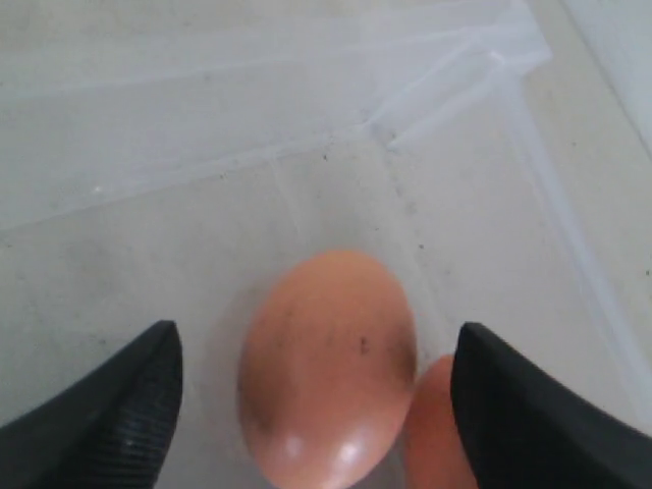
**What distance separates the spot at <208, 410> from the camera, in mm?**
The camera is separated from the spot at <208, 410> by 136 millimeters.

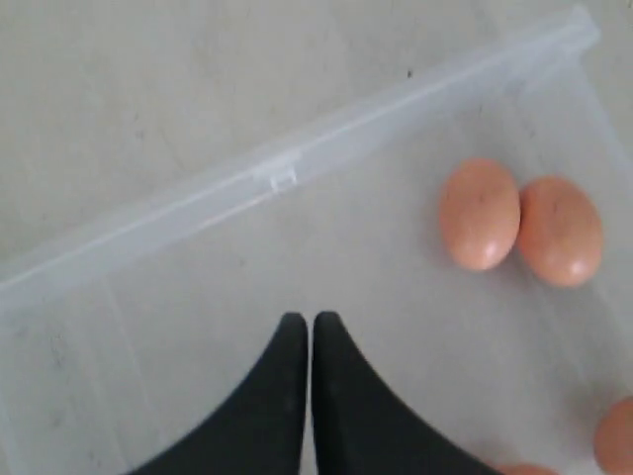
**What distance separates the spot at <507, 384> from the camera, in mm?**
The camera is separated from the spot at <507, 384> by 278 millimeters.

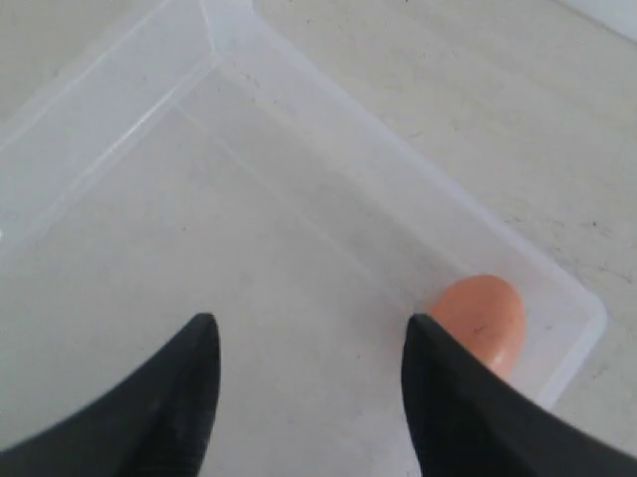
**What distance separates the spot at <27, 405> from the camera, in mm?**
The camera is separated from the spot at <27, 405> by 239 millimeters.

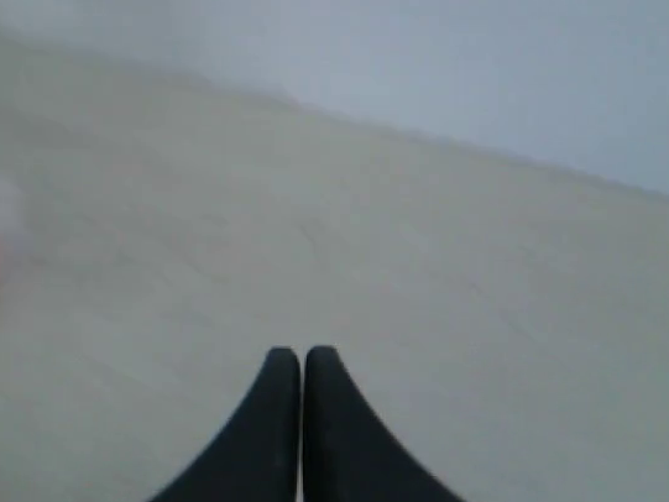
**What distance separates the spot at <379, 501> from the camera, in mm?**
The camera is separated from the spot at <379, 501> by 70 millimeters.

